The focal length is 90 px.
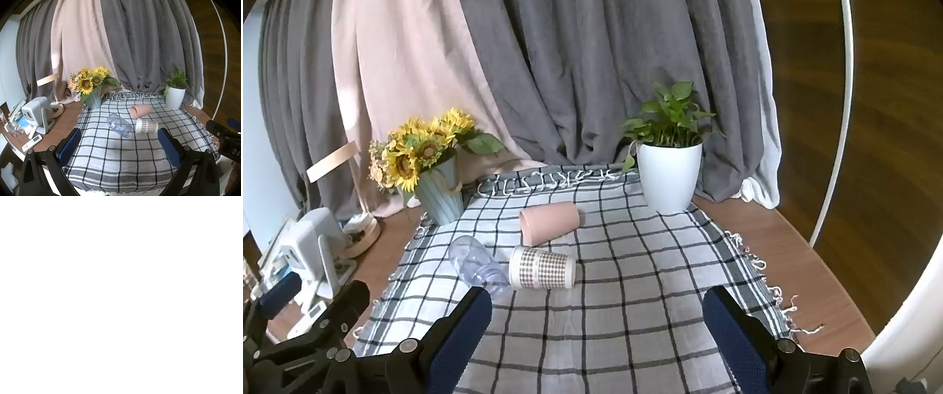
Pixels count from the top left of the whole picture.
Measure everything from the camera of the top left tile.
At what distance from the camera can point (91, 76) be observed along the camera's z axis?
19.04 inches

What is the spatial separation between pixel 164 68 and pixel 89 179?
0.796 metres

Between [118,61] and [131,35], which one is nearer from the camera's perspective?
[131,35]

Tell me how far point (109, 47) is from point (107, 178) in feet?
2.522

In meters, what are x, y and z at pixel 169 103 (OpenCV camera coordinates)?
(0.340, 0.007, 0.557)

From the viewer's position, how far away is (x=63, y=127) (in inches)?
17.84

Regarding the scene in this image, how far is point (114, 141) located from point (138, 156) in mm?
120

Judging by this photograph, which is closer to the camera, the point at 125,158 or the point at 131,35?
the point at 125,158

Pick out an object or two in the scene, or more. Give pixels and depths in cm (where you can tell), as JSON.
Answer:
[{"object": "checked cloth", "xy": [120, 150], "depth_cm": 32.6}, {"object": "white plant pot", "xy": [175, 97], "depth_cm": 51.0}, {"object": "sunflower vase", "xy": [93, 100], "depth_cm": 58.7}, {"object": "projector", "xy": [36, 113]}, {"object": "pink cup", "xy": [140, 110], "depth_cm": 47.9}, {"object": "clear plastic cup", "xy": [120, 127]}]

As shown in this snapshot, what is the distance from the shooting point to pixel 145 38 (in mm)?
523

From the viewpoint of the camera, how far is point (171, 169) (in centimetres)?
21.8

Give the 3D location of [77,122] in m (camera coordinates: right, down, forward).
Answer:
(-0.241, 0.117, 0.490)

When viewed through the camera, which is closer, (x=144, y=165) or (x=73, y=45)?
(x=144, y=165)

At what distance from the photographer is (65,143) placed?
0.228ft

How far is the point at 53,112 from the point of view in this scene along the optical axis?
535mm

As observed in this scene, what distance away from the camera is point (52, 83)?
1.998 feet

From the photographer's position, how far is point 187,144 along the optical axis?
298 millimetres

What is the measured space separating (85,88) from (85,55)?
0.942 feet
